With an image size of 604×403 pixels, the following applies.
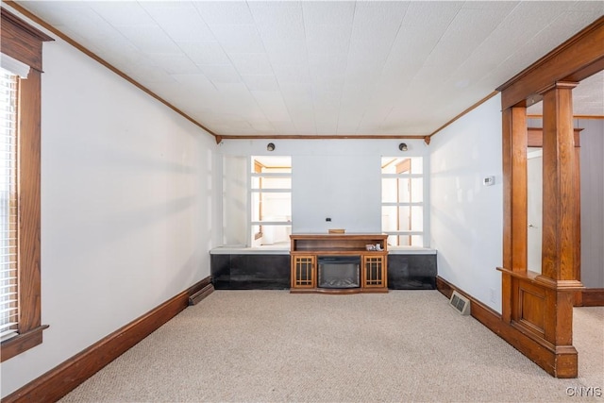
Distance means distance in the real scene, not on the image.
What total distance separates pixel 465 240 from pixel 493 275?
652 mm

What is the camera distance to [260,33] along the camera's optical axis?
199 cm

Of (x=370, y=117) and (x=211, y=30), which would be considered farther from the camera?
(x=370, y=117)

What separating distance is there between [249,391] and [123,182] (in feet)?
6.88

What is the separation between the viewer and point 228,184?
16.9ft

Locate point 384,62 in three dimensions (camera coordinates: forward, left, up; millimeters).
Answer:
(2391, -692, 1163)

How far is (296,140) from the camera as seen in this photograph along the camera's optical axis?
5.04 m

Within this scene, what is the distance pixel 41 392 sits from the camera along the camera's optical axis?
1.84 metres

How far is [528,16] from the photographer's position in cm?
179

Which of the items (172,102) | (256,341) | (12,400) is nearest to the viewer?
(12,400)

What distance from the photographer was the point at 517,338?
2.65 meters

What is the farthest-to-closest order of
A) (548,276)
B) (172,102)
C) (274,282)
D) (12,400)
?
(274,282) > (172,102) > (548,276) > (12,400)

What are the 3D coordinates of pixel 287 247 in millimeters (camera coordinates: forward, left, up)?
(4836, 248, -784)

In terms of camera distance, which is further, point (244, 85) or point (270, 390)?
point (244, 85)

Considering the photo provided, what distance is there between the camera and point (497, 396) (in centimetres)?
201

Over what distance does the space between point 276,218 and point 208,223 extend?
3.52 metres

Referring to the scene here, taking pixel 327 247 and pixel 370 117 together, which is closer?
pixel 370 117

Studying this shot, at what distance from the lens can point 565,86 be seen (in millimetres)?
2258

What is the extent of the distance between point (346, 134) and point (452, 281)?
2808mm

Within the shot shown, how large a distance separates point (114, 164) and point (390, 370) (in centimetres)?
294

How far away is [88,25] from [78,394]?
2569 millimetres

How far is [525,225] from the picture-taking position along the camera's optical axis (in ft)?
9.16

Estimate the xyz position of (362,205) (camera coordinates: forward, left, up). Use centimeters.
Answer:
(503, -107, -7)
